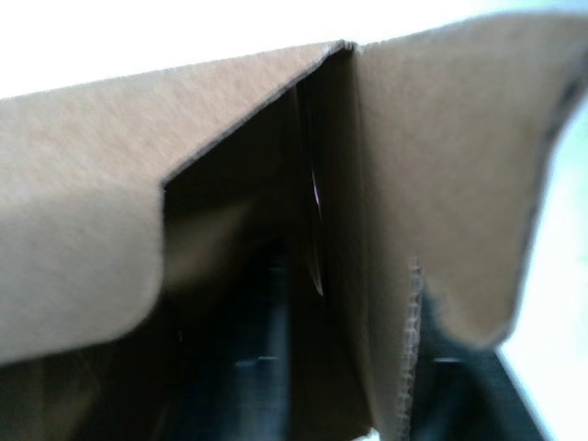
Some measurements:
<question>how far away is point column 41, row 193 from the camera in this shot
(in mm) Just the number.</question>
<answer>45</answer>
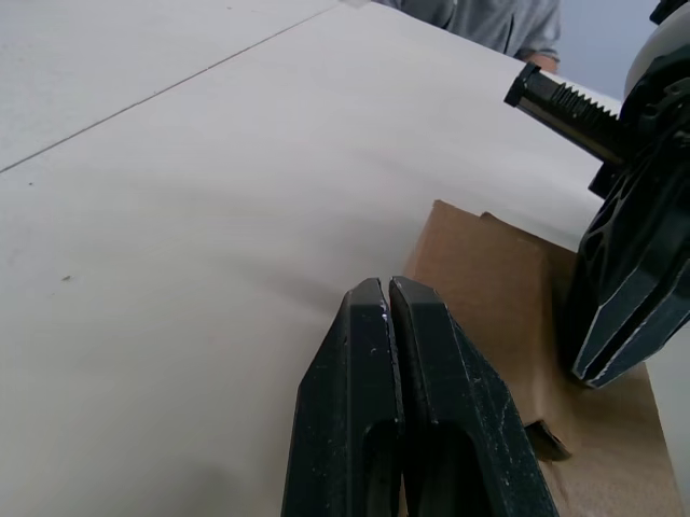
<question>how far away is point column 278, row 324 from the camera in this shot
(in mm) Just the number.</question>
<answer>149</answer>
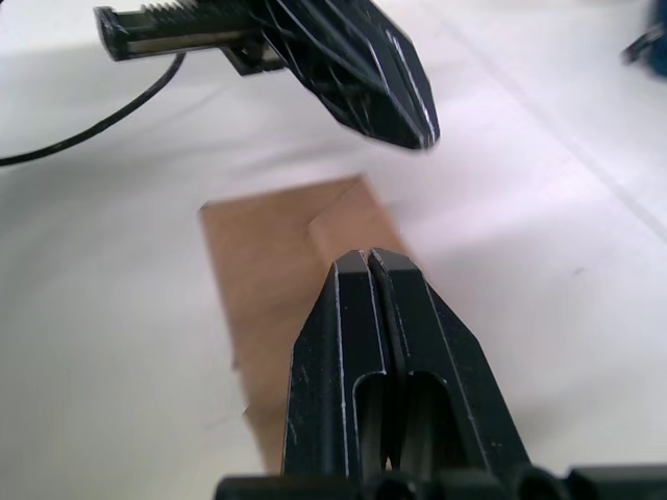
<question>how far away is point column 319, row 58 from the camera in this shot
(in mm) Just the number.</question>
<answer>131</answer>
